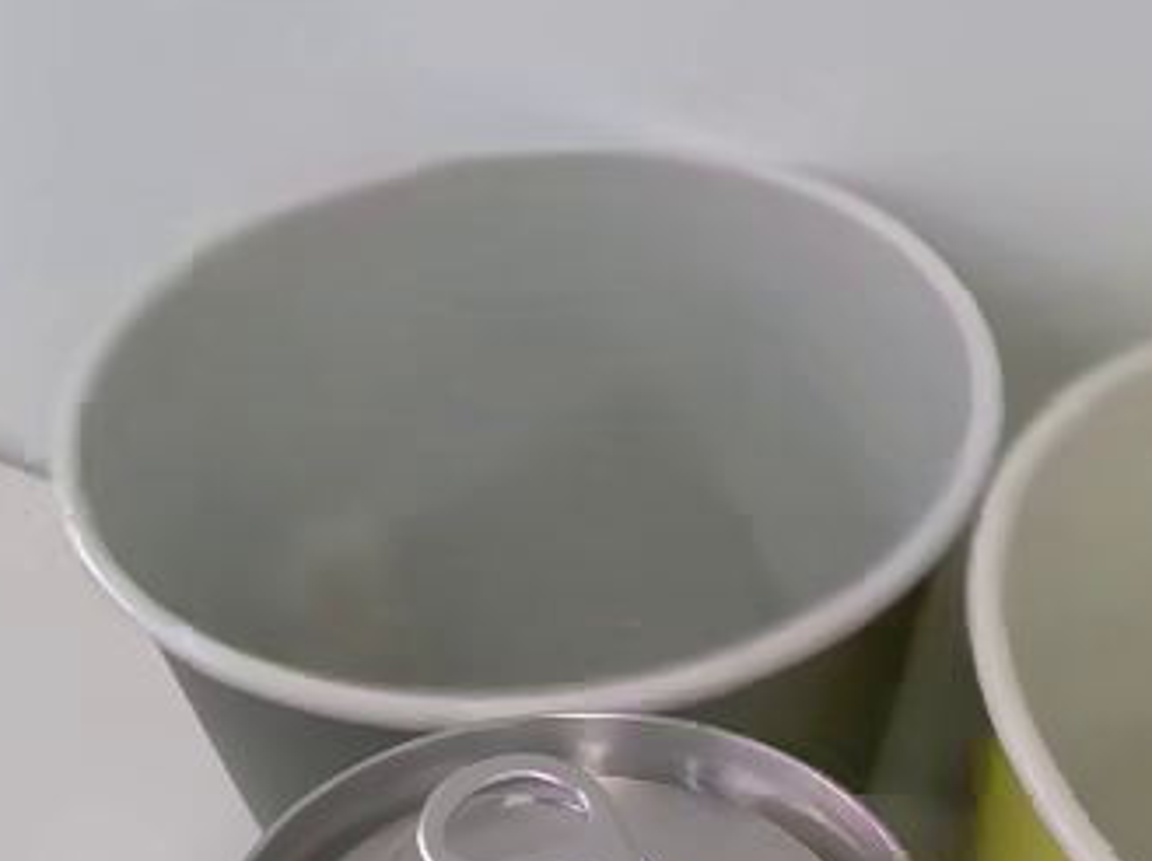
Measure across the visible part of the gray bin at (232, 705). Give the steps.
Physical size ≈ 18.8 cm
Edges: (61, 507), (991, 451)
Apparent size = √((991 − 61)² + (507 − 451)²) = 932 px
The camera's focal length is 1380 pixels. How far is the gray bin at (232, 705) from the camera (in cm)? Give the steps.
Distance = focal length × physical size / apparent size = 1380 × 18.8 / 932 = 27.8 cm
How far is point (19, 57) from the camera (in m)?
0.479
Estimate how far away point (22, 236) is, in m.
0.546
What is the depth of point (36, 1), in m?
0.459
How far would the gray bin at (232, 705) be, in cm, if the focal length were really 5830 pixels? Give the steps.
Distance = focal length × physical size / apparent size = 5830 × 18.8 / 932 = 117.6 cm
